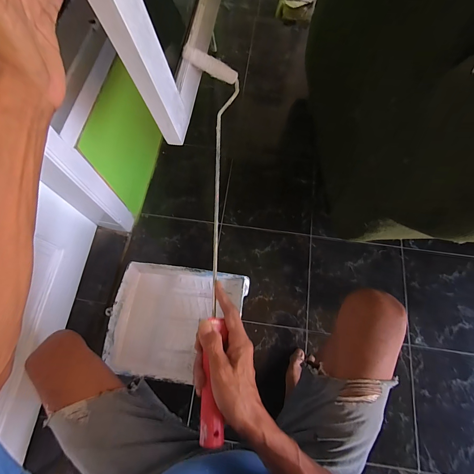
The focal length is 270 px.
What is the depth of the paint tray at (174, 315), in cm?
75.8
